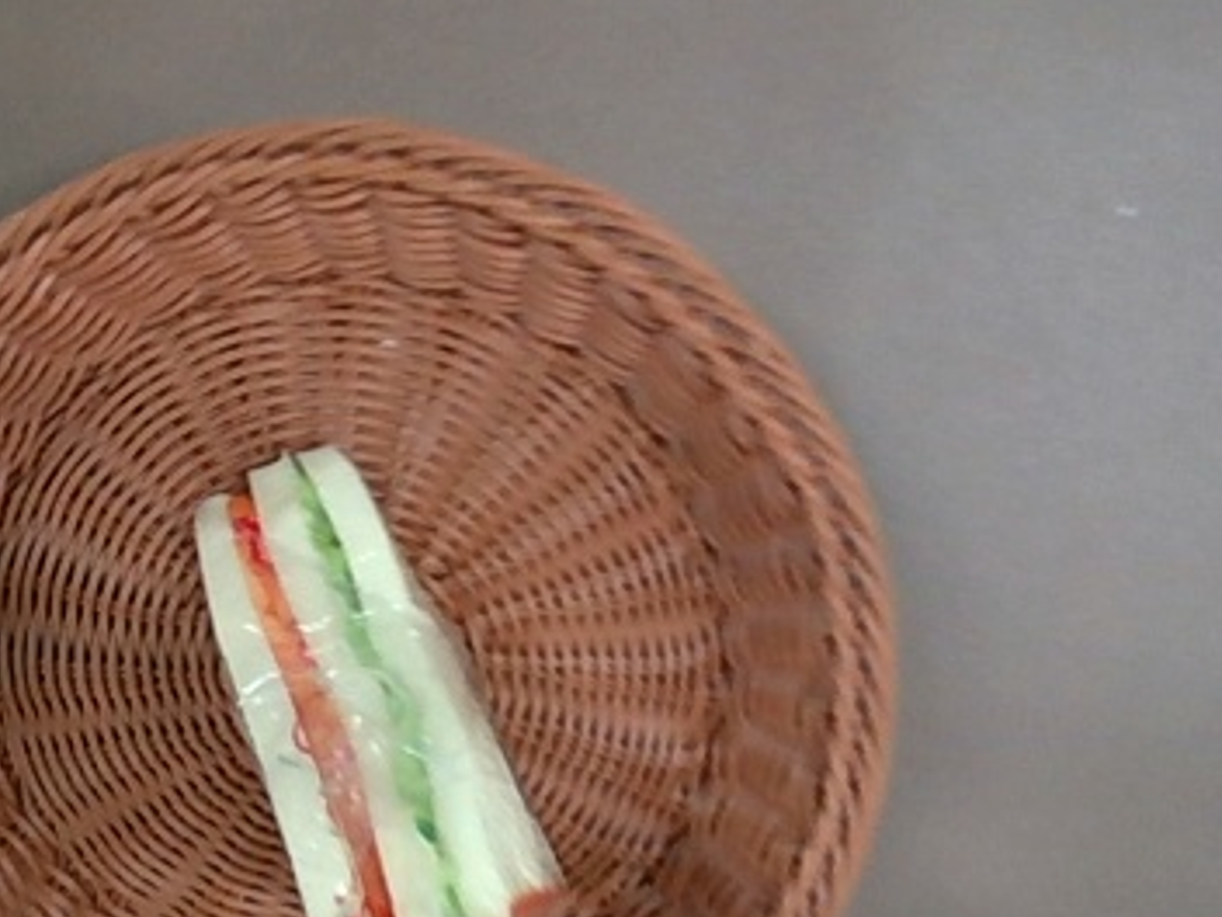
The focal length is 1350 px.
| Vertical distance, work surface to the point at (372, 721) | 8.7 centimeters. |
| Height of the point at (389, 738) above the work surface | 9.1 centimeters. |
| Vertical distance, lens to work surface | 39.4 centimeters. |
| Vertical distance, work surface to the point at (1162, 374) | 0.0 centimeters. |
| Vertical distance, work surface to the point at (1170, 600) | 0.0 centimeters. |
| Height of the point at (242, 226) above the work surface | 3.4 centimeters. |
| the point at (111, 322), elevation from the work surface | 1.8 centimeters. |
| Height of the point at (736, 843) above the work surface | 3.4 centimeters. |
